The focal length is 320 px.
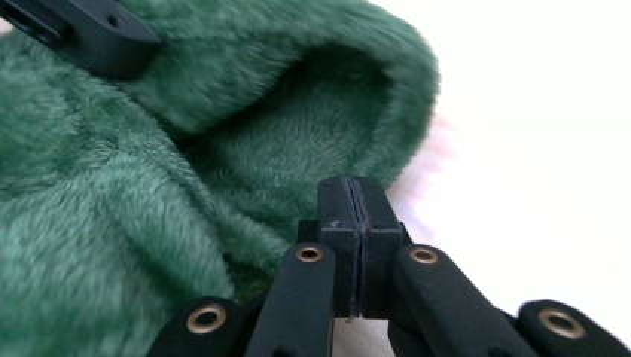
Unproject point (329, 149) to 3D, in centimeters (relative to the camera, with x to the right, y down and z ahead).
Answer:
(0.5, -1.0, 11.2)

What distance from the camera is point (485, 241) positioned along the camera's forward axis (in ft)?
0.385

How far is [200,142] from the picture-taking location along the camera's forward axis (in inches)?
4.75

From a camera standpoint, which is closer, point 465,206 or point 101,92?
point 101,92

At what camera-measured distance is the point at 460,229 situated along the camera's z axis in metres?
0.120

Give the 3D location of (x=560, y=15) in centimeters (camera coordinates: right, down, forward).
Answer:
(12.8, -8.5, 16.8)

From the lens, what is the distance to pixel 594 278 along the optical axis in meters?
0.110

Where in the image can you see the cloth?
(112, 223)

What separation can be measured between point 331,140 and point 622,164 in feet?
0.389

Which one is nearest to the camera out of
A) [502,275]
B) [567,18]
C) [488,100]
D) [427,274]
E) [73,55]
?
[427,274]

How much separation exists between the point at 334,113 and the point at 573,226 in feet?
0.320

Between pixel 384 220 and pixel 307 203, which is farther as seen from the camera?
pixel 307 203

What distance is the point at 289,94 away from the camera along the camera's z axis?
0.385 ft

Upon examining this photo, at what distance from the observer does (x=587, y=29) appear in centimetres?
16.3

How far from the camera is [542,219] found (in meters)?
0.120

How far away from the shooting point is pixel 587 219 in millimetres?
119

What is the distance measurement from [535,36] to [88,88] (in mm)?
195

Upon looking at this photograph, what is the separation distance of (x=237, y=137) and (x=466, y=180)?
9.0cm
